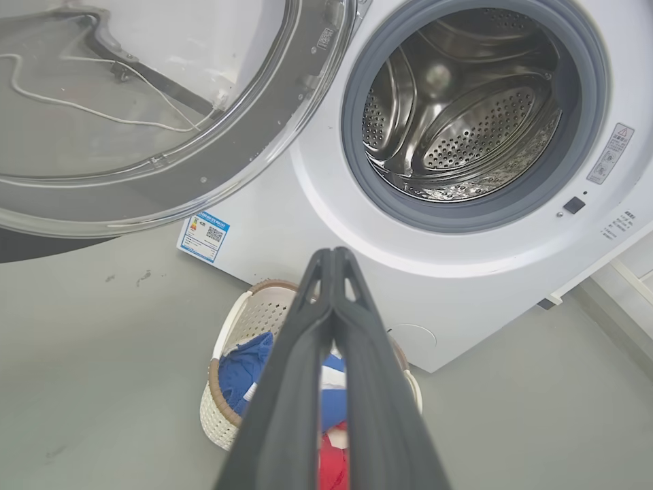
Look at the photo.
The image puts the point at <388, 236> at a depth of 0.557 m.
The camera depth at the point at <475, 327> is 0.627 m.
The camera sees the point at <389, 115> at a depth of 0.795 m.
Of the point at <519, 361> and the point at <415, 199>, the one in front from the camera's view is the point at <415, 199>.
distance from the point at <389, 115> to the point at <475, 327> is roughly 0.522 m
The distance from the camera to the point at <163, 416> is 0.486 m.
